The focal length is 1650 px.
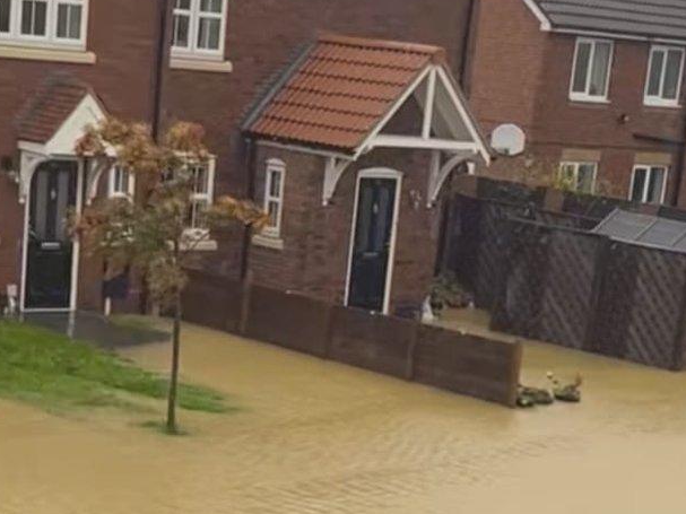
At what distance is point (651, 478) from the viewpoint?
1959 centimetres

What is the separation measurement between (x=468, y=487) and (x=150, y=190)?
5.04 m

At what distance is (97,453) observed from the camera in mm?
17536

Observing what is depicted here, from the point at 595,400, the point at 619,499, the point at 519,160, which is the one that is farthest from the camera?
the point at 519,160

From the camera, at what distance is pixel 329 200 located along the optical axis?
27085 millimetres

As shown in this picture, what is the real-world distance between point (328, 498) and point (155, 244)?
391 centimetres

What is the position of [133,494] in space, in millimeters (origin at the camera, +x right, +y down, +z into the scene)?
(-2036, 2311, 16061)

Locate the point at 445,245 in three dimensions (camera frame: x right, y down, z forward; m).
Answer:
(2.00, -0.22, 32.19)

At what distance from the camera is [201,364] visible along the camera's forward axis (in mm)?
23477

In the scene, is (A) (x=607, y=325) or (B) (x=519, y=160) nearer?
(A) (x=607, y=325)

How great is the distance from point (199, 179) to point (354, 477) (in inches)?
413

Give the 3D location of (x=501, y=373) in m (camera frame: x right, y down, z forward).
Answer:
(2.15, 1.58, 22.50)

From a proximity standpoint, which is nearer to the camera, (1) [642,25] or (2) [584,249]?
(2) [584,249]

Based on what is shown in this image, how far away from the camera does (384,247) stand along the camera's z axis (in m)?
28.7

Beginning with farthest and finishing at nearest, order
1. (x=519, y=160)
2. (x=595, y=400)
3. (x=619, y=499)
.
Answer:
(x=519, y=160)
(x=595, y=400)
(x=619, y=499)

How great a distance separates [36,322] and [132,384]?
167 inches

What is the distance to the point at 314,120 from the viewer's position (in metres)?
27.1

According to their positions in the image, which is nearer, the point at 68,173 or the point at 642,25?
the point at 68,173

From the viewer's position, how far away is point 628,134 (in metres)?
37.6

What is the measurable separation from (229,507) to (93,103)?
10.5 metres

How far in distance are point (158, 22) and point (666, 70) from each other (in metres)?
15.7

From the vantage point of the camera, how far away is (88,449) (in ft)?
58.0

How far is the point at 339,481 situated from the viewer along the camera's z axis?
17605mm
